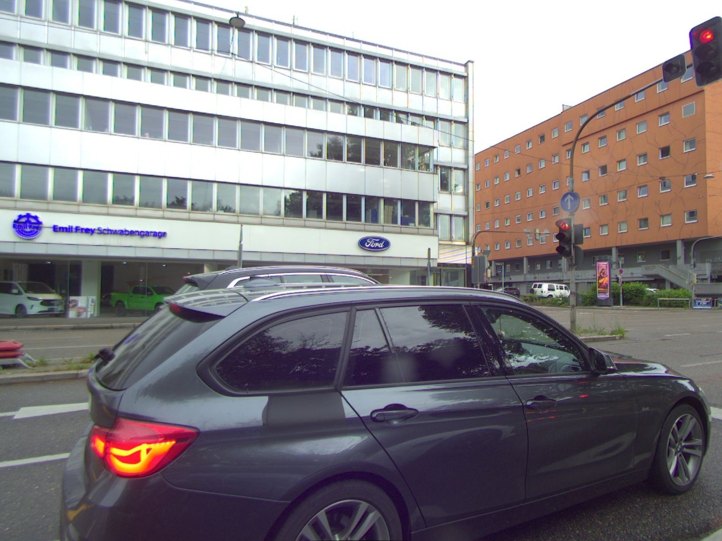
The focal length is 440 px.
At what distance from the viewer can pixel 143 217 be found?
22.6m

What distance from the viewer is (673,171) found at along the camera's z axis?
5190 centimetres

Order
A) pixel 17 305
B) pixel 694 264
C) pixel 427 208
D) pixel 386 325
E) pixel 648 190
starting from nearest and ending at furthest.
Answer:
pixel 386 325
pixel 17 305
pixel 427 208
pixel 694 264
pixel 648 190

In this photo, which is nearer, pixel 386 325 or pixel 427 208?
pixel 386 325

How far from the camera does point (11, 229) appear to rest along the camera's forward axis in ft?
67.3

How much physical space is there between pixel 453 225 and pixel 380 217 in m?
10.0

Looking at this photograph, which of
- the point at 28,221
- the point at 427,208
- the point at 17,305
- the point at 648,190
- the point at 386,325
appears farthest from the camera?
the point at 648,190

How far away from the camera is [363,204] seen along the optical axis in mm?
29830

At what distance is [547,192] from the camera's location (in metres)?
70.0

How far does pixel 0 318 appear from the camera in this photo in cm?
1964

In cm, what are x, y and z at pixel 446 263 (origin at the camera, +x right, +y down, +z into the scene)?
(645, -49, 3323)

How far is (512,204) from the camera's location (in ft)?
254

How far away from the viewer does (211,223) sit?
78.0ft

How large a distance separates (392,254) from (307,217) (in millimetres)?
5845

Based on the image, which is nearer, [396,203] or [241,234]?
[241,234]

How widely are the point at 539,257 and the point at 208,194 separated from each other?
62.5m

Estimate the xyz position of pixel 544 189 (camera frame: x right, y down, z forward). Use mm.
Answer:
(29189, -12366, 70668)

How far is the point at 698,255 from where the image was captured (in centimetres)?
5209

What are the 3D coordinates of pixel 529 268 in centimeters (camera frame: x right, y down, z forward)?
(2946, -39, 7766)

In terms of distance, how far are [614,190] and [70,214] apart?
61464 millimetres

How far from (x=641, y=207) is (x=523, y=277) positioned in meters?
22.2

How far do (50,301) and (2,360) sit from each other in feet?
66.5

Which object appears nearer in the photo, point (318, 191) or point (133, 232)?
point (133, 232)
